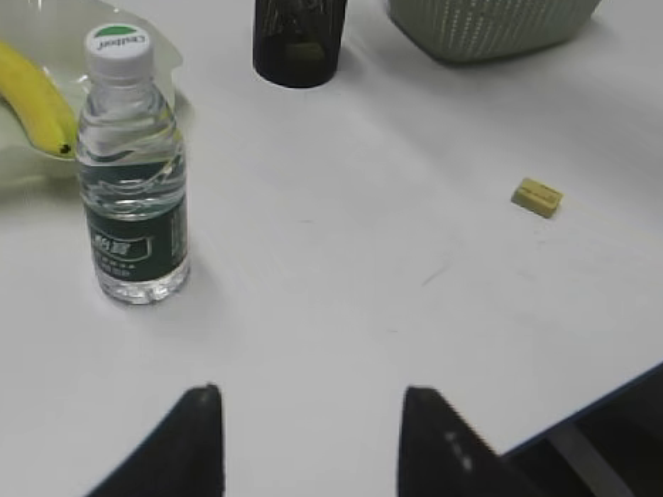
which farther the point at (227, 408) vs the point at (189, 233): The point at (189, 233).
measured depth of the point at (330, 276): 0.468 m.
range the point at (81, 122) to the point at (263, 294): 0.160 m.
